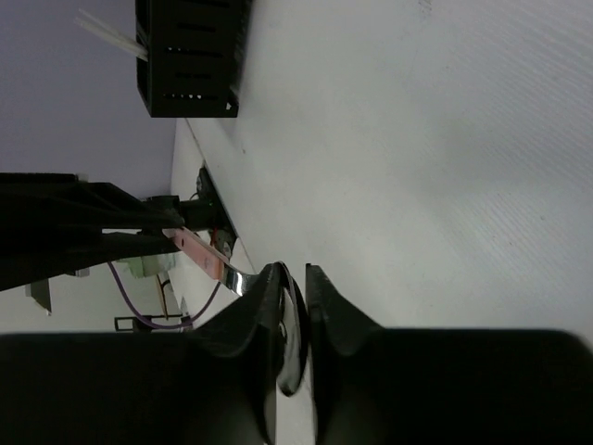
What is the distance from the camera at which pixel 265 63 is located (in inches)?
18.63

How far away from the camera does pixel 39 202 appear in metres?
0.22

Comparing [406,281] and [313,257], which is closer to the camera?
[406,281]

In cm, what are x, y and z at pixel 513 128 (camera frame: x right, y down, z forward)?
(13.5, -5.7, 22.1)

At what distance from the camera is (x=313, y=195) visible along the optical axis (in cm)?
42.0

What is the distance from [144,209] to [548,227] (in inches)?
10.45

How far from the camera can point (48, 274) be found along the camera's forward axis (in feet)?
0.74

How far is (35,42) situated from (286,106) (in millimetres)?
491

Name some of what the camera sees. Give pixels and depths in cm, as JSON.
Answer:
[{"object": "pink handle", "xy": [199, 252], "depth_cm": 21.2}, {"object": "black container", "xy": [190, 56], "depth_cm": 48.0}, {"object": "white chopstick", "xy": [111, 31], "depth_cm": 42.0}]

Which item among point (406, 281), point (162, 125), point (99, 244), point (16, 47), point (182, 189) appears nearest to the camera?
point (99, 244)

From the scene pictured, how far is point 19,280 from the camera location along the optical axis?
215mm

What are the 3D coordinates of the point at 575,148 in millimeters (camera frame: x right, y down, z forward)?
(152, -39, 195)

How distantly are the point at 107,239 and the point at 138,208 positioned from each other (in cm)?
3.4

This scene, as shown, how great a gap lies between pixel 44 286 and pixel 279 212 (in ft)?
2.94

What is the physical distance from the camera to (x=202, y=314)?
92.8cm

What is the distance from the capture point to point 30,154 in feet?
2.48

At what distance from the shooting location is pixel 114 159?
860 mm

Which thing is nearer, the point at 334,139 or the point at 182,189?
the point at 334,139
